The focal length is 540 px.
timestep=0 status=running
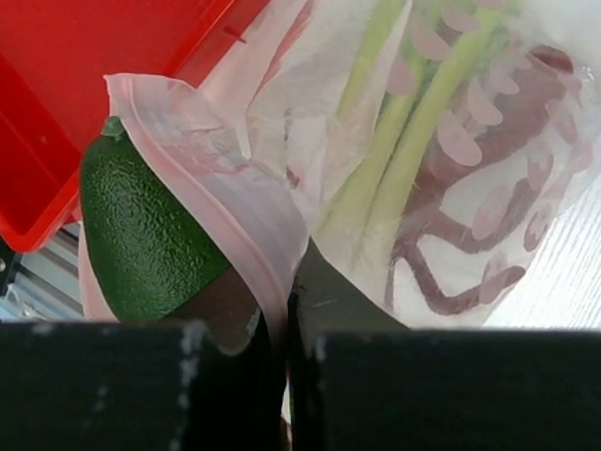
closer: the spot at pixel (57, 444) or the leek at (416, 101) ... spot at pixel (57, 444)
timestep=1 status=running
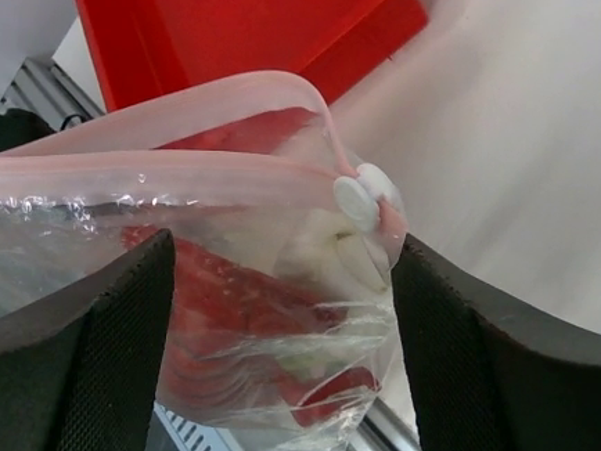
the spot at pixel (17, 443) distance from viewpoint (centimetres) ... 6.5
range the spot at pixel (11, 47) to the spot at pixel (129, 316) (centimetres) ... 79.3
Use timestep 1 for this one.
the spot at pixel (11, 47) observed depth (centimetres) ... 74.2
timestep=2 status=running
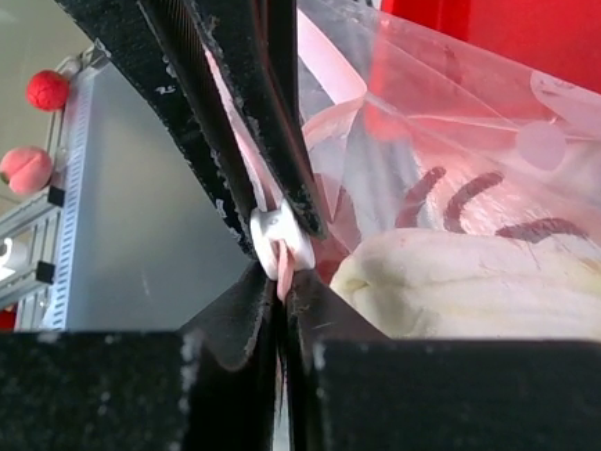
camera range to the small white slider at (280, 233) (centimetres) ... 12.0
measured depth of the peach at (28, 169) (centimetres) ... 81.7
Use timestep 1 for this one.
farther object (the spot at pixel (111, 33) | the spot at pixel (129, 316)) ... spot at pixel (111, 33)
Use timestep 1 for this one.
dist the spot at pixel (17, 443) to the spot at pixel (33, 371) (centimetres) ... 0.8
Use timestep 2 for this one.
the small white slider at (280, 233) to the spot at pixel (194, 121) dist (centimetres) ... 3.1
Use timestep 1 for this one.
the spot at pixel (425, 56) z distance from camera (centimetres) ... 42.6
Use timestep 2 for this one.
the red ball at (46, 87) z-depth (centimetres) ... 88.7
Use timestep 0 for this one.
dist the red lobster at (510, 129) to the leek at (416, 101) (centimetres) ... 6.9
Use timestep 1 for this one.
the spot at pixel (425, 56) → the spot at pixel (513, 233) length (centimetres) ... 15.9
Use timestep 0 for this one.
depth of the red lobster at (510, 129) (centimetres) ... 38.5
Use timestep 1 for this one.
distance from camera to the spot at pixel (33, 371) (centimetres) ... 6.8
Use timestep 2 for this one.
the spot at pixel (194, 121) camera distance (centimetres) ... 10.5
